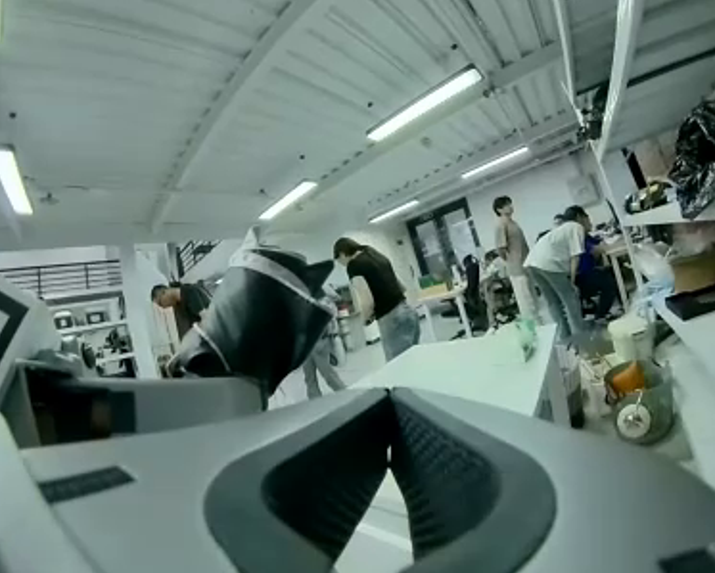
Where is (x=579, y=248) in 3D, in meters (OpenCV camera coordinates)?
(1.905, -0.293, 2.045)

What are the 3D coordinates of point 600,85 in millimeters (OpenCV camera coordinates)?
(1459, -1207, 1132)

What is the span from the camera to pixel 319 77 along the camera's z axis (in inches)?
83.46

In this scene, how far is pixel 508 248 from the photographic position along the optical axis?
9.173ft

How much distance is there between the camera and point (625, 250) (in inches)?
76.43

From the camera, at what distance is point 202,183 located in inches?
133.90

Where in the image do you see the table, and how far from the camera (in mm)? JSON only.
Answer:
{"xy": [485, 365], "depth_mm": 751}

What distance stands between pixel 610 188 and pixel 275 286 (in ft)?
6.41

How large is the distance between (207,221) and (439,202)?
398.1cm

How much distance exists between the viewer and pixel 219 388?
13.8cm

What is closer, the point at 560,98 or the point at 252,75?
the point at 252,75

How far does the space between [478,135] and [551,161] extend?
5.215 feet

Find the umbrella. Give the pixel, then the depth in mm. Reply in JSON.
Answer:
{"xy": [248, 315], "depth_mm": 179}

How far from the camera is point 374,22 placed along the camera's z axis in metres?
1.60

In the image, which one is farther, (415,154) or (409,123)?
(415,154)

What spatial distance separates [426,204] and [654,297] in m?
4.28

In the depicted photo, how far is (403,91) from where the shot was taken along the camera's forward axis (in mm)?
2497

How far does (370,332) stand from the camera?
5.38 m

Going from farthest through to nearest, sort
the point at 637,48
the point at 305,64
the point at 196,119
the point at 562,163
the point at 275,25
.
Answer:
the point at 562,163 > the point at 196,119 > the point at 305,64 > the point at 275,25 > the point at 637,48
